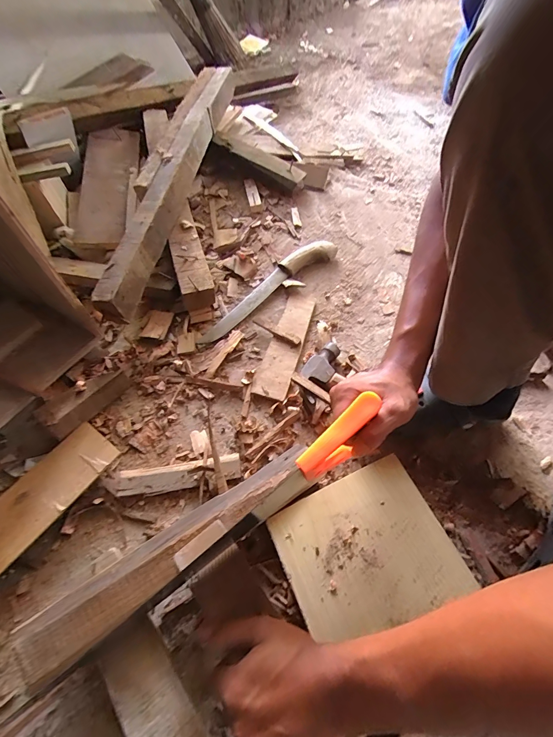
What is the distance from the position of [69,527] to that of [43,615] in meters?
0.141

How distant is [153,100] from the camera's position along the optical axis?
952 millimetres

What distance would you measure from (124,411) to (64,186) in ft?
1.912

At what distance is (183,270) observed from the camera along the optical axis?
2.180 feet

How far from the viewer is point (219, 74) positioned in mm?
954

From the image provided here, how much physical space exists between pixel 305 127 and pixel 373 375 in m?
1.183

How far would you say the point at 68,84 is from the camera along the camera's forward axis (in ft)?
3.096

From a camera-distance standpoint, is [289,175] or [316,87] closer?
[289,175]

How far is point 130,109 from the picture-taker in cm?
92.4

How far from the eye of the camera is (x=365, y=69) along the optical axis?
1455mm

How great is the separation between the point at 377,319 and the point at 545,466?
35.1 cm

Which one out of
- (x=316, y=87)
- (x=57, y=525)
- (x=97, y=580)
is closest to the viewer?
(x=97, y=580)

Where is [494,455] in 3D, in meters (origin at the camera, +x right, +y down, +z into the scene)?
(0.324, 0.129, 0.517)

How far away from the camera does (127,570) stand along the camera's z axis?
37.5cm

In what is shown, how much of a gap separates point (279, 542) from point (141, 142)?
3.169 feet

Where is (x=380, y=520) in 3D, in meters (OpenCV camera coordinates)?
(0.134, 0.195, 0.446)

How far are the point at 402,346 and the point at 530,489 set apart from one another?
0.312 metres

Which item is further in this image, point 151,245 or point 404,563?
point 151,245

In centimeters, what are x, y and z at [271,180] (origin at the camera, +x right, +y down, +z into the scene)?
(-1.4, -48.5, 89.6)

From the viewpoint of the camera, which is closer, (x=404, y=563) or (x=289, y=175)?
(x=404, y=563)

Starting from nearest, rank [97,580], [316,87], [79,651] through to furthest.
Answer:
[79,651]
[97,580]
[316,87]

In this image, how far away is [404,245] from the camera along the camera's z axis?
0.783m

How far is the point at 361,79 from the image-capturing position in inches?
55.45
